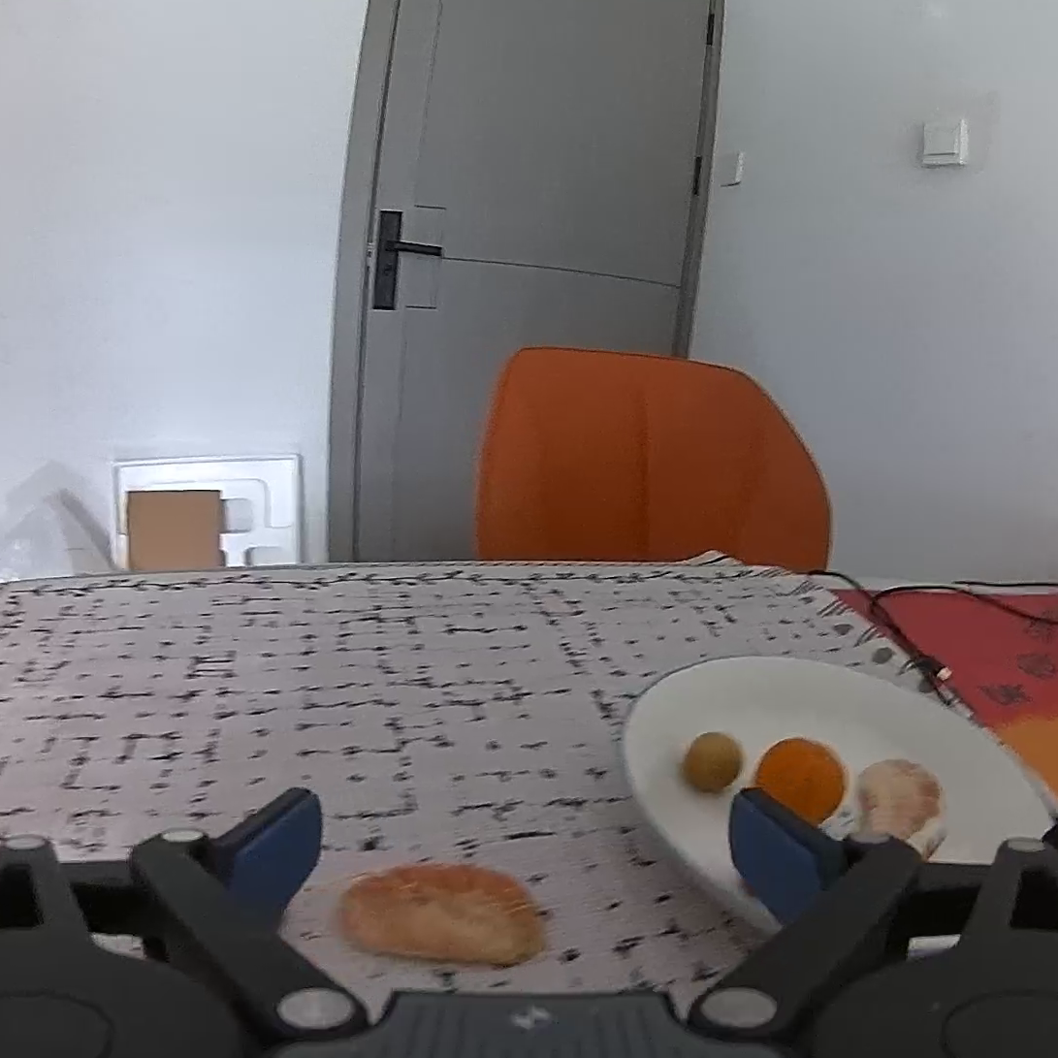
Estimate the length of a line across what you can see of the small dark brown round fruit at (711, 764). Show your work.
Actual size ≈ 2.8 cm
Opposite edges: (698, 790), (727, 734)
Size in the image = √((727 − 698)² + (790 − 734)²) = 63 px
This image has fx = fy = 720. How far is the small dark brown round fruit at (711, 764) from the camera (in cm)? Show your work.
Distance = focal length × actual size ÷ size in the image = 720 × 2.8 ÷ 63 = 32.0 cm
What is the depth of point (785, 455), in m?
0.873
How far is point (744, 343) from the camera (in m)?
1.521
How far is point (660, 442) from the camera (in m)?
0.869
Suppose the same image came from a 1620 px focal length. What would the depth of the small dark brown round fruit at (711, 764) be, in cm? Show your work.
Distance = focal length × actual size ÷ size in the image = 1620 × 2.8 ÷ 63 = 72.0 cm
